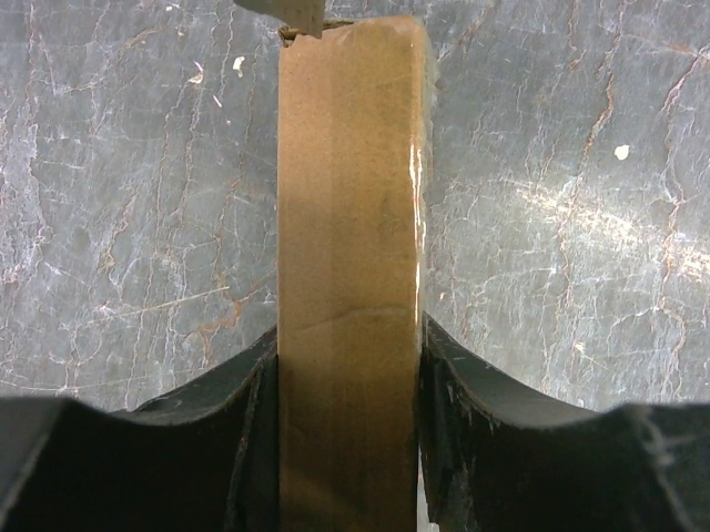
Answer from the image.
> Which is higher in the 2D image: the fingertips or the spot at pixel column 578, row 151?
The spot at pixel column 578, row 151 is higher in the 2D image.
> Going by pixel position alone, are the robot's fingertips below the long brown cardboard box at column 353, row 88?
Yes.
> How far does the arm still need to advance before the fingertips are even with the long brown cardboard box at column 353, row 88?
Looks like 1.2 centimeters.
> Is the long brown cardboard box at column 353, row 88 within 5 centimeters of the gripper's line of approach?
No
